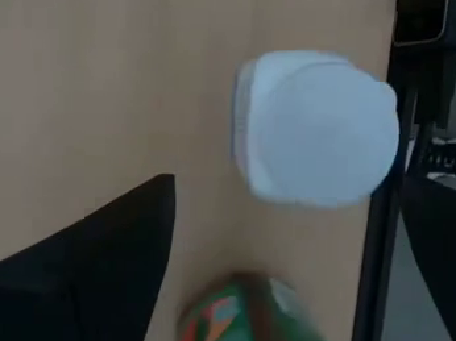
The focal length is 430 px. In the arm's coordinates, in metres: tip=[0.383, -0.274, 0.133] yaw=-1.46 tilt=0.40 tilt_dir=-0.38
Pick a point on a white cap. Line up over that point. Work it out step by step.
White cap: pixel (316, 128)
Spot straight below the gripper: (288, 192)
Offset right in the picture ~ 0.007 m
Offset up in the picture ~ 0.017 m
Picture right, in the arm's axes = (cos(yaw), sin(yaw)) = (cos(-1.46), sin(-1.46)) = (0.111, -0.994)
Picture up, in the arm's axes = (-sin(yaw), cos(yaw)) = (0.994, 0.111)
Move = offset right * picture right + offset up * picture up = 0.007 * (0.111, -0.994) + 0.017 * (0.994, 0.111) = (0.018, -0.005) m
New position = tip + move = (0.383, -0.274) + (0.018, -0.005) = (0.401, -0.279) m
Length of the move = sqrt(0.018**2 + (-0.005)**2) = 0.019 m
Lined up before moving (within 0.02 m)? 0.019 < 0.02, so yes
